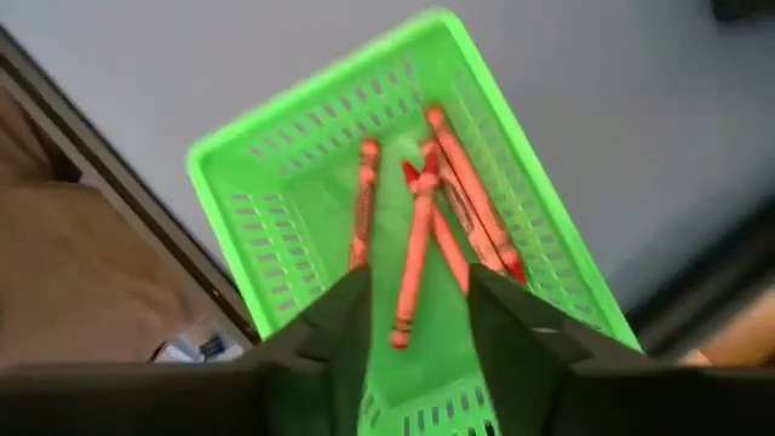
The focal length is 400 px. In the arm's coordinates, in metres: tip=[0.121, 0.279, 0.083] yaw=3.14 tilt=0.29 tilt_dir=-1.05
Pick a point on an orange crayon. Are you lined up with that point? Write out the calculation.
Orange crayon: at (409, 273)
Where the gripper would land: (435, 237)
Gap right in the image ≈ -0.011 m
Gap up in the image ≈ -0.016 m
Image right, in the arm's axes = (cos(yaw), sin(yaw)) = (cos(3.14), sin(3.14)) = (-1.000, 0.002)
Image up, in the arm's axes = (-sin(yaw), cos(yaw)) = (-0.002, -1.000)
Move = gap right × image right + gap up × image up = -0.011 × (-1.000, 0.002) + (-0.016) × (-0.002, -1.000) = (0.011, 0.016) m
Goal = tip + move = (0.121, 0.279) + (0.011, 0.016) = (0.132, 0.295) m
Length of the move = √(0.011² + 0.016²) = 0.019 m
Lined up (within 0.02 m)? 0.019 < 0.02, so yes
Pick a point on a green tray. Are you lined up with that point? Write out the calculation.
Green tray: at (248, 158)
Where the gripper would land: (435, 237)
Gap right in the image ≈ -0.077 m
Gap up in the image ≈ 0.037 m
Image right, in the arm's axes = (cos(yaw), sin(yaw)) = (cos(3.14), sin(3.14)) = (-1.000, 0.002)
Image up, in the arm's axes = (-sin(yaw), cos(yaw)) = (-0.002, -1.000)
Move = gap right × image right + gap up × image up = -0.077 × (-1.000, 0.002) + 0.037 × (-0.002, -1.000) = (0.077, -0.037) m
Goal = tip + move = (0.121, 0.279) + (0.077, -0.037) = (0.198, 0.242) m
Length of the move = √(0.077² + (-0.037)²) = 0.085 m
Lined up (within 0.02 m)? 0.085 ≥ 0.02, so no
